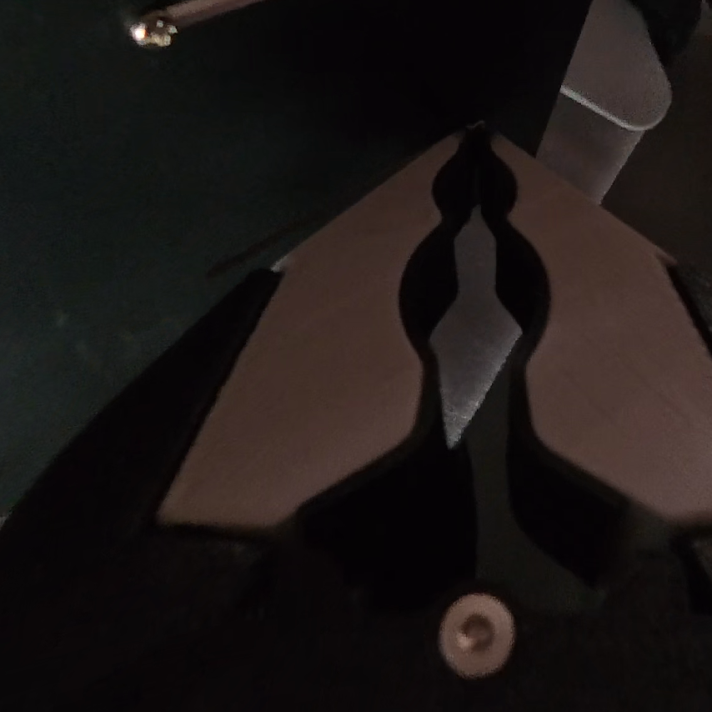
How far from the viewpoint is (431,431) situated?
0.076 meters

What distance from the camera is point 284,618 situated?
61mm

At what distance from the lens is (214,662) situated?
0.059 m

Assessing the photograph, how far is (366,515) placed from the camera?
0.074m

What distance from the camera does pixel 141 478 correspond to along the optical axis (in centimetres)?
7.7

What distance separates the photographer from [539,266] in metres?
0.093

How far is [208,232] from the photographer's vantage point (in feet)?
0.390

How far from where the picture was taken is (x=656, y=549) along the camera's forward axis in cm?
6.4

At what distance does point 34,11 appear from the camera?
0.231 feet
